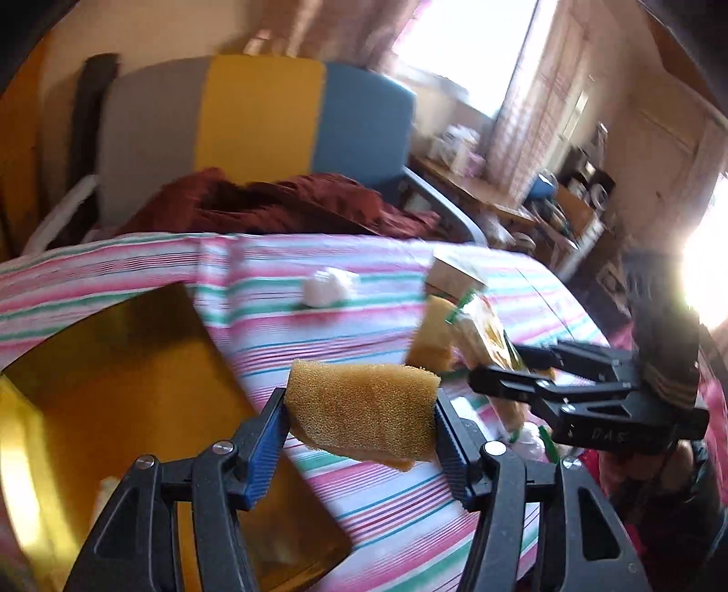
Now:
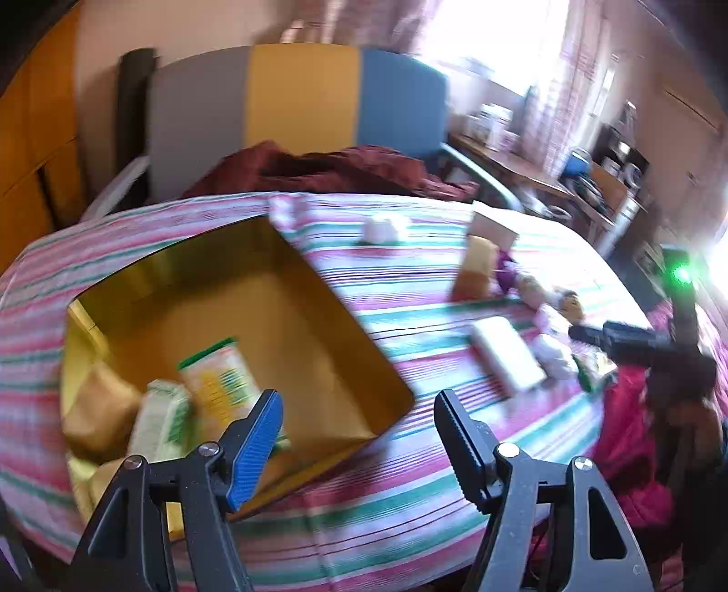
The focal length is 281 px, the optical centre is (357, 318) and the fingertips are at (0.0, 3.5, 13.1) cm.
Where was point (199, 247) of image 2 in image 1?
[116, 318]
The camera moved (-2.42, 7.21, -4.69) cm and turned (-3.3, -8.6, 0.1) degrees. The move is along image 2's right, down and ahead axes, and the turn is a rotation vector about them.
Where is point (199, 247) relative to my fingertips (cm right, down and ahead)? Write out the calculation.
Match in image 1: (116, 318)
Lens distortion: too large to triangulate
Estimated depth ~ 28.3 cm
Right of the camera ~ -18.5 cm
Down from the camera ~ -8.3 cm
Offset = (right, down, depth) - fingertips = (-18.5, -8.3, 28.3) - (0.0, 3.5, 13.1) = (-18.5, -11.8, 15.2) cm
Would the fingertips close on that exact spot? no
